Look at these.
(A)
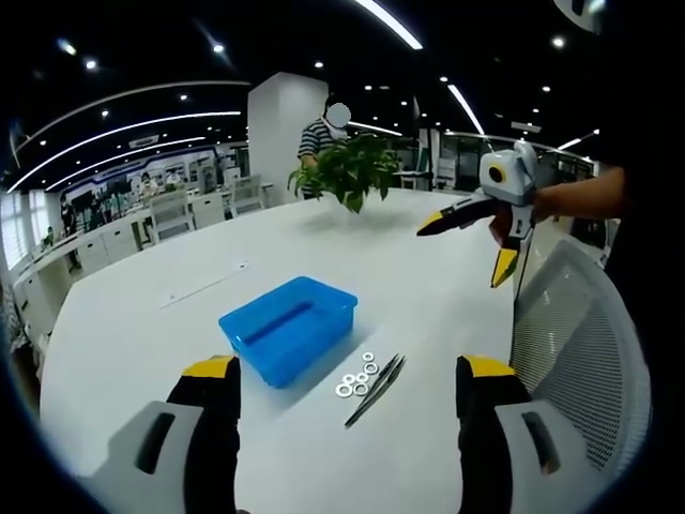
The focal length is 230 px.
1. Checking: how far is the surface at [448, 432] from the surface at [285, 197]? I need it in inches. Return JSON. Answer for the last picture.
{"result_in": 131.6}
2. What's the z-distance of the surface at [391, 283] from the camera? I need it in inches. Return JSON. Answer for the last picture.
{"result_in": 17.9}
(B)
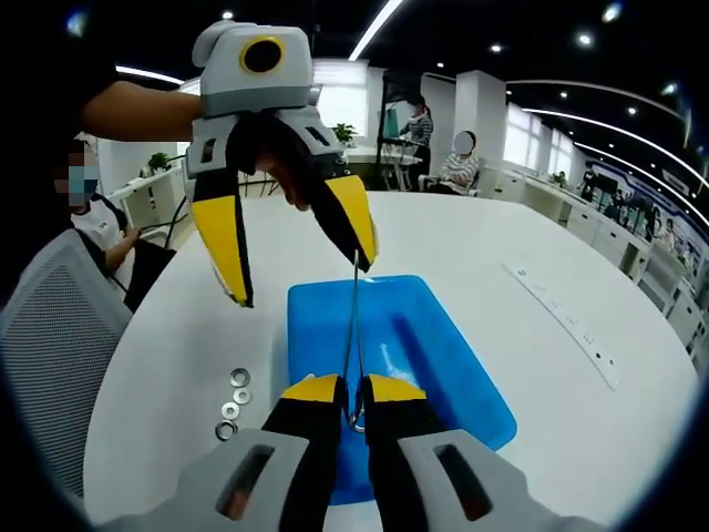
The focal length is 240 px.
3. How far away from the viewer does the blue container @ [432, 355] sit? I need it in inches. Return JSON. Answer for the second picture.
{"result_in": 7.2}
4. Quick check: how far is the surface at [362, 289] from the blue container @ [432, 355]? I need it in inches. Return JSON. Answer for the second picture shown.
{"result_in": 3.4}
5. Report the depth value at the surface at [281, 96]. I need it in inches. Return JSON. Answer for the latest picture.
{"result_in": 4.7}
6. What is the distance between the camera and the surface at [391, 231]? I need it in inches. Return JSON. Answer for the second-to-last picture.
{"result_in": 30.1}
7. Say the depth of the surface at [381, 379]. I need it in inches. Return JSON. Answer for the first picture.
{"result_in": 9.6}
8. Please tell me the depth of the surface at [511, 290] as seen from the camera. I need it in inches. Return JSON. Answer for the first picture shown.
{"result_in": 15.4}
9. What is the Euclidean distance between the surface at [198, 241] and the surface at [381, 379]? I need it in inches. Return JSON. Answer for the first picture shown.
{"result_in": 32.8}
